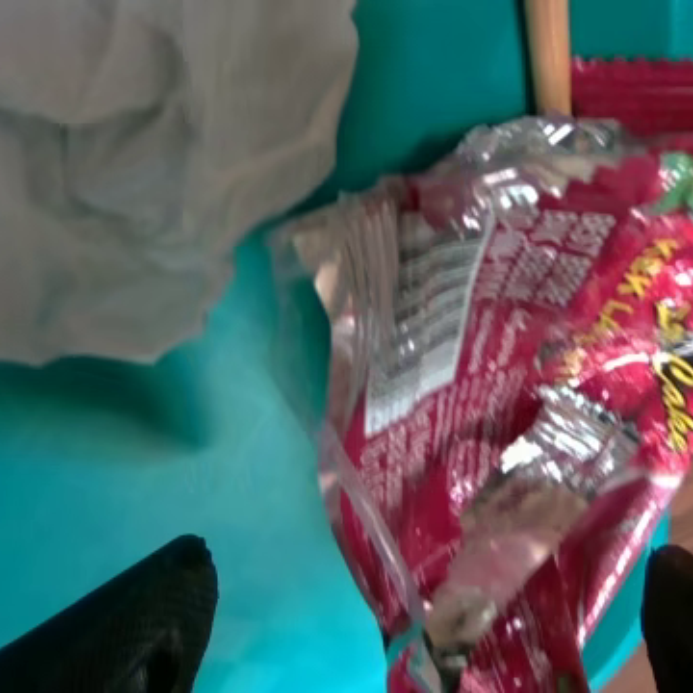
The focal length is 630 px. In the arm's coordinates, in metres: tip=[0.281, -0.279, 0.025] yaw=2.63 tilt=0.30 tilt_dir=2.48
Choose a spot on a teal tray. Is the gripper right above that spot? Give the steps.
Teal tray: pixel (8, 478)
Spot straight below the gripper: (425, 569)
Offset right in the picture ≈ -0.063 m
Offset up in the picture ≈ 0.007 m
Picture right, in the arm's axes = (cos(yaw), sin(yaw)) = (cos(2.63), sin(2.63)) = (-0.872, 0.490)
Picture up, in the arm's axes = (-sin(yaw), cos(yaw)) = (-0.490, -0.872)
Move = offset right × picture right + offset up × picture up = -0.063 × (-0.872, 0.490) + 0.007 × (-0.490, -0.872) = (0.052, -0.037) m
Goal = tip + move = (0.281, -0.279) + (0.052, -0.037) = (0.333, -0.316) m
Distance to move = √(0.052² + (-0.037)²) = 0.064 m
Lined up (within 0.02 m)? 0.064 ≥ 0.02, so no
